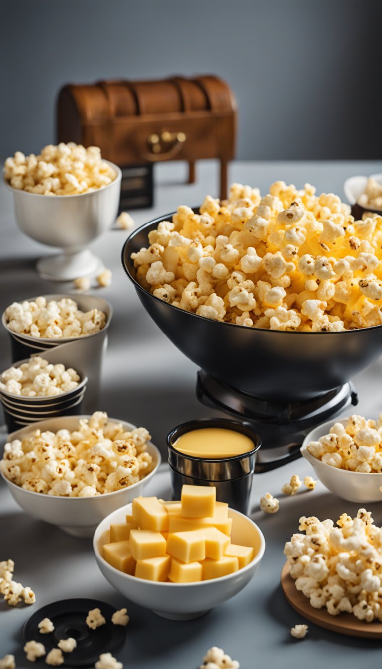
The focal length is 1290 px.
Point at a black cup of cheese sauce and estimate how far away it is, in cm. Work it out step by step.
Location: (214, 458)
Opposite edges: (167, 435), (252, 476)
Apparent size = √((252 − 167)² + (476 − 435)²) = 94 px
Actual size ≈ 7.8 cm
Distance from the camera = focal length × actual size / apparent size = 1290 × 7.8 / 94 = 107.0 cm
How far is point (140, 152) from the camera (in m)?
1.963
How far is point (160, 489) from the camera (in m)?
1.164
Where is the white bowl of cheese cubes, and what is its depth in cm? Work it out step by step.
Location: (178, 552)
Opposite edges: (94, 552), (263, 551)
Apparent size = √((263 − 94)² + (552 − 551)²) = 169 px
Actual size ≈ 12.7 cm
Distance from the camera = focal length × actual size / apparent size = 1290 × 12.7 / 169 = 96.9 cm
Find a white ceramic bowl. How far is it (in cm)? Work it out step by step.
Location: (181, 593)
Opposite edges: (105, 577), (257, 569)
Apparent size = √((257 − 105)² + (577 − 569)²) = 152 px
Actual size ≈ 11.4 cm
Distance from the camera = focal length × actual size / apparent size = 1290 × 11.4 / 152 = 96.8 cm
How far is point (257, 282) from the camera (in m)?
1.175
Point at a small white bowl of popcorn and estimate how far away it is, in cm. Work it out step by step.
Location: (64, 203)
Opposite edges: (54, 146), (76, 277)
Apparent size = √((76 − 54)² + (277 − 146)²) = 133 px
Actual size ≈ 15.4 cm
Distance from the camera = focal length × actual size / apparent size = 1290 × 15.4 / 133 = 149.4 cm
